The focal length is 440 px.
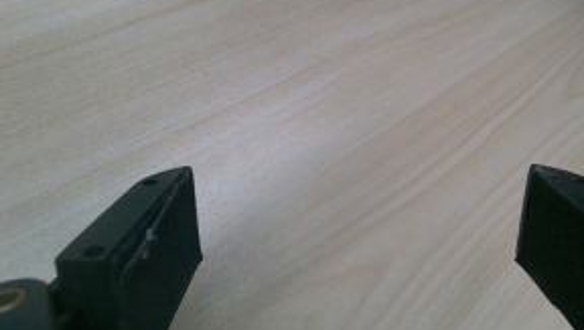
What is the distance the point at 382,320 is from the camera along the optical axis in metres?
0.139

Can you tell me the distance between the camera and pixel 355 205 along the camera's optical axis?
15.3 cm

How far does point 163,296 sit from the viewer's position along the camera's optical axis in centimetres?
8.1

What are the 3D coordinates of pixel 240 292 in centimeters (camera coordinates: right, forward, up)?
(-1.5, 13.1, -3.8)

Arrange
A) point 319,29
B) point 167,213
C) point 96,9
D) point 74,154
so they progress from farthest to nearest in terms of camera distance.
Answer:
point 319,29 → point 96,9 → point 74,154 → point 167,213

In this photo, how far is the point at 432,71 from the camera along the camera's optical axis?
0.192 m

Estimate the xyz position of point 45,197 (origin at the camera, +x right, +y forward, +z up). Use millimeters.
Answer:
(-70, 129, -9)

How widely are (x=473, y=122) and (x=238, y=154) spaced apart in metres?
0.104

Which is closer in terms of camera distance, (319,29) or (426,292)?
(426,292)

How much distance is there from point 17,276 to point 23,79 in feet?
0.202

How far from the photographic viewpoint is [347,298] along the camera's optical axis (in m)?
0.139

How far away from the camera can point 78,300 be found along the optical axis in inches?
2.58

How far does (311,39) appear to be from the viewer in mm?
180

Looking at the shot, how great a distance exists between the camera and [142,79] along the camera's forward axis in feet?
0.499

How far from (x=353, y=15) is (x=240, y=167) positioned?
92 millimetres

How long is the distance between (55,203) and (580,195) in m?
0.131

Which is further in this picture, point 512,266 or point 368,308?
point 512,266

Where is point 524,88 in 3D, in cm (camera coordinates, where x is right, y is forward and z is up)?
(11.1, 20.3, 3.7)

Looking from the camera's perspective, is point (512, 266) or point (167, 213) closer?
point (167, 213)

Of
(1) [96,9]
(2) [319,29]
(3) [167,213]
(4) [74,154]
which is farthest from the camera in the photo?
(2) [319,29]

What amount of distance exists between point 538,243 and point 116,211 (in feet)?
0.270

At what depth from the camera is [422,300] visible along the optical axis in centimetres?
14.5

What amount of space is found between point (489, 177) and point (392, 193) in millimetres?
47
